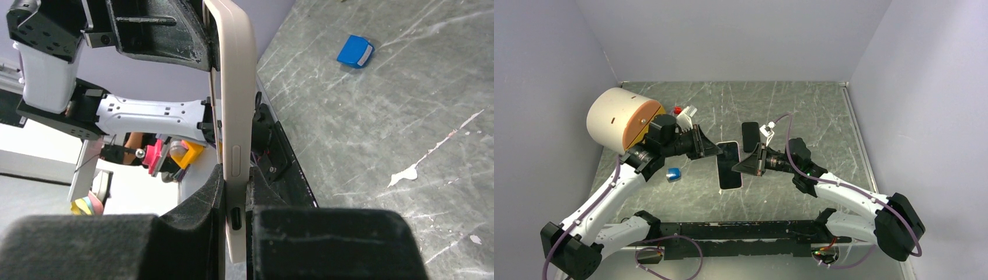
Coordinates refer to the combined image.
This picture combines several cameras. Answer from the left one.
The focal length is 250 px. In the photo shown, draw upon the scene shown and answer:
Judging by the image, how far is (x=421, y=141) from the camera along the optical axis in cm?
27.6

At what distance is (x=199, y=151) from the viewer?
0.876m

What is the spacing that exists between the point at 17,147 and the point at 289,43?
348.7cm

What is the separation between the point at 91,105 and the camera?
1.487 feet

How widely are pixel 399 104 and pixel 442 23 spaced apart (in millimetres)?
103

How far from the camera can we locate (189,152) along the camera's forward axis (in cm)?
87.1

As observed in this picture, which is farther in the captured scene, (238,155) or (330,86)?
(330,86)

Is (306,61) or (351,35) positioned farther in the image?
(306,61)

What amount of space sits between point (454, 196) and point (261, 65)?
1.762ft

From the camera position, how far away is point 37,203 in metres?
2.790

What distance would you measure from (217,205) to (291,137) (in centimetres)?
40.1

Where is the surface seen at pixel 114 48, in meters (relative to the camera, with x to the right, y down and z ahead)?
(-0.345, -0.227, 0.631)

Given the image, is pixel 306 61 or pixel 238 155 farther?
pixel 306 61

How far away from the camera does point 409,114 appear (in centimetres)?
29.5

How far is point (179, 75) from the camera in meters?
0.713

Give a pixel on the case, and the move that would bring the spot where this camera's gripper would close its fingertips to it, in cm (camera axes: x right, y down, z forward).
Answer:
(235, 88), offset (0.0, -3.7, -5.9)

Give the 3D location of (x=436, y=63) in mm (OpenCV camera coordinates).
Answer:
(211, -86, 286)

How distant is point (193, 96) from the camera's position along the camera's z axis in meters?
0.762
